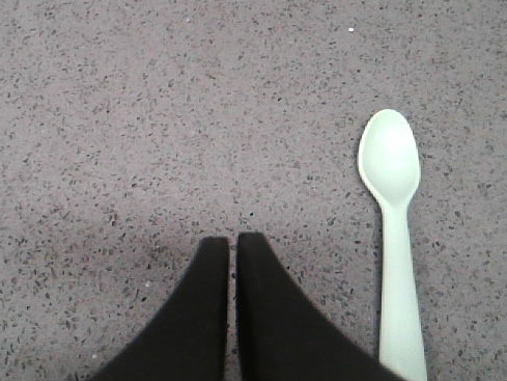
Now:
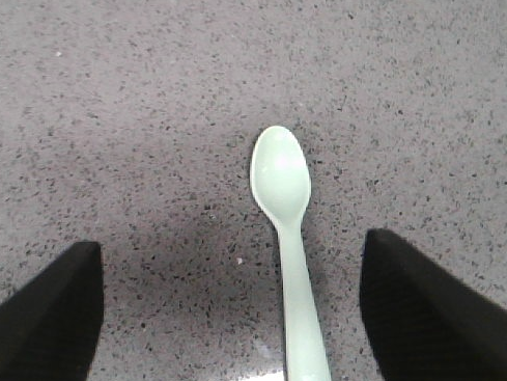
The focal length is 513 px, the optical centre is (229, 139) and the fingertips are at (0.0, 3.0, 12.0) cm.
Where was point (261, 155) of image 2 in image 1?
[372, 134]
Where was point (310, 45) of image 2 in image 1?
[428, 48]
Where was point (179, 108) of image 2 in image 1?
[292, 83]
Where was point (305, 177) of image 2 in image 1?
[415, 162]
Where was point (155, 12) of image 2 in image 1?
out of view
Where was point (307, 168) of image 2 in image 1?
[417, 156]
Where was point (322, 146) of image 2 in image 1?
[434, 142]
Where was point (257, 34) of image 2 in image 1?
[375, 31]
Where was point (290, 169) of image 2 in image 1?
[400, 152]
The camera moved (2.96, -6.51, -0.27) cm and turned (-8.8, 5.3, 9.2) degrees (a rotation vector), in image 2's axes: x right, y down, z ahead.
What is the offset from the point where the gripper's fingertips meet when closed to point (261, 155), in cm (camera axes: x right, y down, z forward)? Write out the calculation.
Match in image 1: (372, 134)
Lens distortion: small
Without the rotation = (372, 134) rotated by (8.8, -5.3, -9.2) degrees = (315, 37)
Shift in y = 37 - 155 = -118 px
Pixels from centre = 37 - 139 = -102 px
Depth = (focal length * move down - pixels from centre * move ahead) / shift = (513 * (-6.51) - (-102) * (-0.27)) / (-118) = (-3339.63 - 27.54) / (-118) = -3367.17 / (-118) = 28.5 cm
Right of the camera = (x - centre x) * depth / focal length = (261 - 229) * 28.5 / 513 = 1.8 cm
Down from the camera = (y - centre y) * depth / focal length = (155 - 139) * 28.5 / 513 = 0.9 cm
Offset = (right, down, depth) - fingertips = (1.8, 0.9, 28.5) - (0.0, 3.0, 12.0) = (1.8, -2.1, 16.5) cm
Between the fingers? no
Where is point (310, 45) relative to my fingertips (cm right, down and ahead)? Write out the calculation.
Match in image 1: (428, 48)
Lens distortion: small
Without the rotation = (428, 48) rotated by (8.8, -5.3, -9.2) degrees = (359, -60)
Shift in y = -60 - 45 = -105 px
Pixels from centre = -60 - 139 = -199 px
Depth = (focal length * move down - pixels from centre * move ahead) / shift = (513 * (-6.51) - (-199) * (-0.27)) / (-105) = (-3339.63 - 53.73) / (-105) = -3393.36 / (-105) = 32.3 cm
Right of the camera = (x - centre x) * depth / focal length = (310 - 229) * 32.3 / 513 = 5.1 cm
Down from the camera = (y - centre y) * depth / focal length = (45 - 139) * 32.3 / 513 = -5.9 cm
Offset = (right, down, depth) - fingertips = (5.1, -5.9, 32.3) - (0.0, 3.0, 12.0) = (5.1, -8.9, 20.3) cm
Between the fingers? no
